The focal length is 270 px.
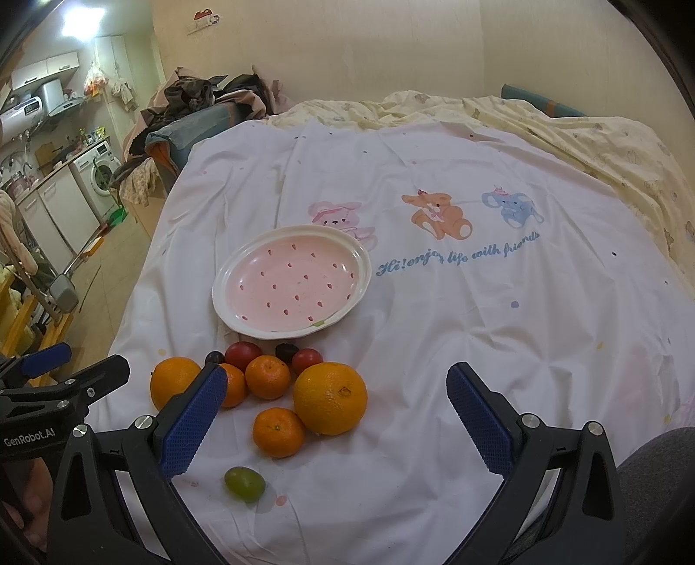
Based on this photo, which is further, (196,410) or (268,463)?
(268,463)

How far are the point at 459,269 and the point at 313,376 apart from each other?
23.4cm

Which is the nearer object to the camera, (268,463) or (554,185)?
(268,463)

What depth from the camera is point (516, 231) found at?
34.8 cm

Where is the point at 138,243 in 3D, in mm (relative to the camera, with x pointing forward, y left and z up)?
(1447, 1359, 313)

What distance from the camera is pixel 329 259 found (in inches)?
14.51

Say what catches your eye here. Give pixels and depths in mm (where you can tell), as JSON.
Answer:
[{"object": "sheet", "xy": [434, 327], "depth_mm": 262}, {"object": "empty pink plate", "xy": [295, 282], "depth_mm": 347}, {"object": "green grape", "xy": [245, 483], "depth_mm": 157}, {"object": "yellow quilt", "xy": [586, 143]}]

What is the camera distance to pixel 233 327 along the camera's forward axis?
268mm

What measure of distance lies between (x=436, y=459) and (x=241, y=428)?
6.73 inches

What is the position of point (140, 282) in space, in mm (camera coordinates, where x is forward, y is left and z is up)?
(341, 309, 11)

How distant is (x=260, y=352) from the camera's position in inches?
10.48

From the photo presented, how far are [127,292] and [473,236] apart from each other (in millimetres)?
1540

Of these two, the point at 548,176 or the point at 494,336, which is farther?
the point at 548,176

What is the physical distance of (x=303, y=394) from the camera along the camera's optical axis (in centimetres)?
19.9

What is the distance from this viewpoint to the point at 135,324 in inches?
11.06

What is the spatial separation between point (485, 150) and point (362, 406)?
2.393ft

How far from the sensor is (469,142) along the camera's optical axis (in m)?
0.631

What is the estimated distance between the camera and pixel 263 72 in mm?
1052
